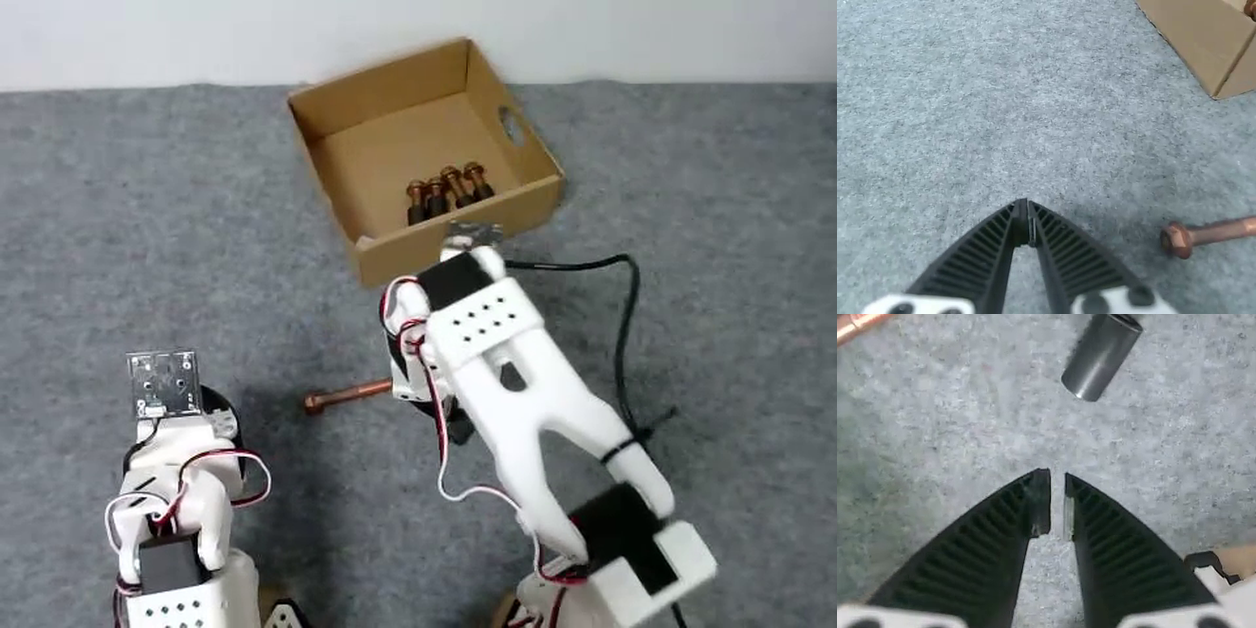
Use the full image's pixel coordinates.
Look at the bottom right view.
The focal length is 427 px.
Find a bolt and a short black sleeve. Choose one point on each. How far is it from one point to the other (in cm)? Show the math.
Bolt: at (844, 328), depth: about 15.6 cm
Short black sleeve: at (1100, 352), depth: about 16.0 cm
Offset across the image: about 9.3 cm
Depth offset = 16.0 - 15.6 = 0.4 cm
Straight-line distance = sqrt(offset across the image^2 + depth offset^2) = sqrt(9.3^2 + 0.4^2) = 9.3 cm
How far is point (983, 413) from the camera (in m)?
0.19
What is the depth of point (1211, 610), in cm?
7.8
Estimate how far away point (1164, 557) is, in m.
0.09
